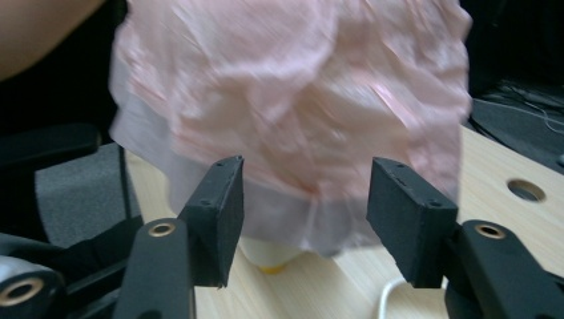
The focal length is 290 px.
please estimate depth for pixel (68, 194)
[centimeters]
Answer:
128.4cm.
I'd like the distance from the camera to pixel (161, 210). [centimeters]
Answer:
42.3cm.
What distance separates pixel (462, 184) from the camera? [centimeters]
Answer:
45.6cm.
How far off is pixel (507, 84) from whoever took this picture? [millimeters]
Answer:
2022mm.
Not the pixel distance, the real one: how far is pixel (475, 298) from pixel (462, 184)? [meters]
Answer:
0.463m.
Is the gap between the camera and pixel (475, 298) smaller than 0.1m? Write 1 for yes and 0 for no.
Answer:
1
